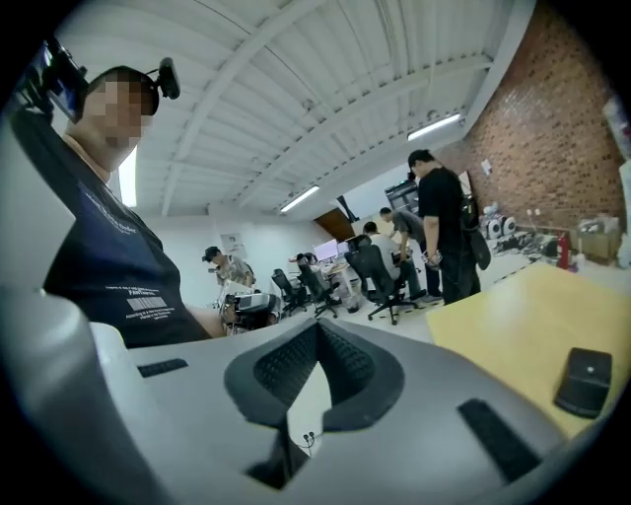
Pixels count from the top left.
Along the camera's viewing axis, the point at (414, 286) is 1.83 meters out.
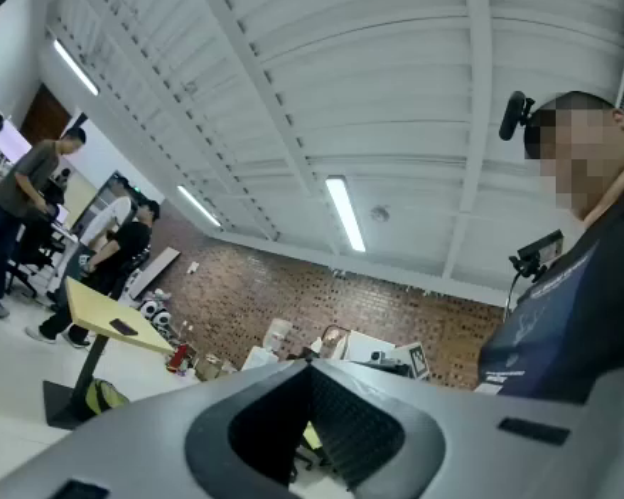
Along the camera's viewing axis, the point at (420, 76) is 1.21 meters out.
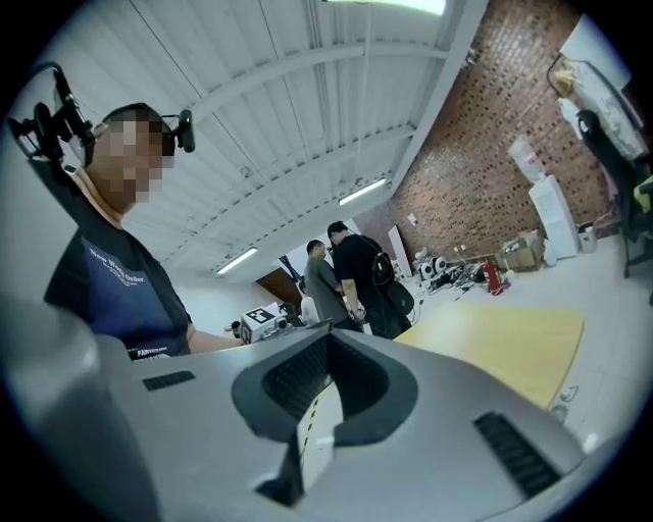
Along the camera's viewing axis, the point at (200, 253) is 3.02 meters out.
